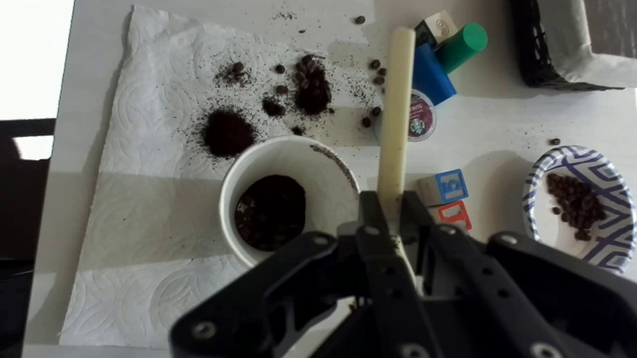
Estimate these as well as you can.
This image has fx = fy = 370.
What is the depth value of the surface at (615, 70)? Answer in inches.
14.4
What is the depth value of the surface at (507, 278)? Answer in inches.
3.7
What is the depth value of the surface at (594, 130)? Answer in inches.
17.8
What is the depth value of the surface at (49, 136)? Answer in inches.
39.8
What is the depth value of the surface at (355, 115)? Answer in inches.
14.3
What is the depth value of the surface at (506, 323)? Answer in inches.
3.0
